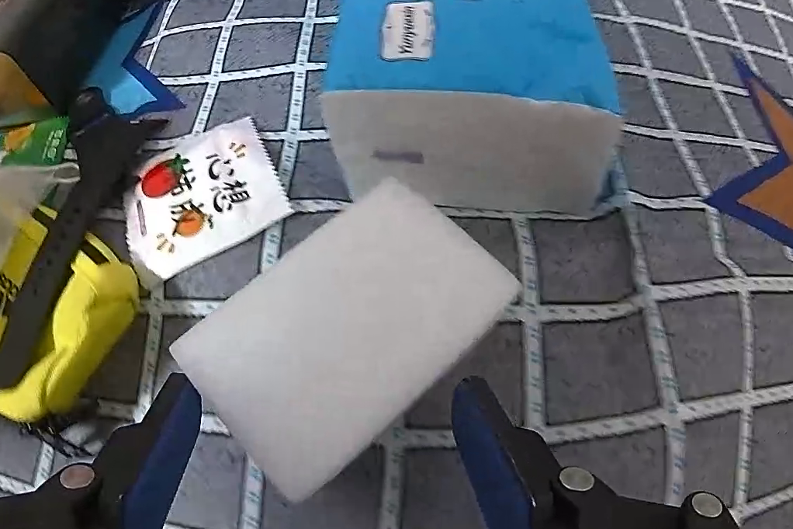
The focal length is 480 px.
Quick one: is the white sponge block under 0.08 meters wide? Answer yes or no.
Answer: Yes.
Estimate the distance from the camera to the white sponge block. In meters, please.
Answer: The distance from the camera to the white sponge block is 0.114 meters.
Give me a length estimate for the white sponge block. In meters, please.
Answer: The estimate for the length of the white sponge block is 0.079 meters.
